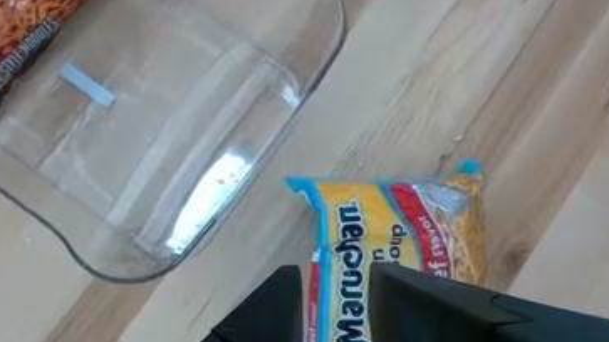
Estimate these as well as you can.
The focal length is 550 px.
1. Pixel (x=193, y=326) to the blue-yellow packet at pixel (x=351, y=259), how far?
4.3 inches.
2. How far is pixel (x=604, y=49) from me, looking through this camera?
14.8 inches.
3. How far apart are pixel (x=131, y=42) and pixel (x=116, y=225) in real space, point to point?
4.7 inches.
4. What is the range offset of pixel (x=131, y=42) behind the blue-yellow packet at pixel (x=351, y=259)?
2.6 inches.
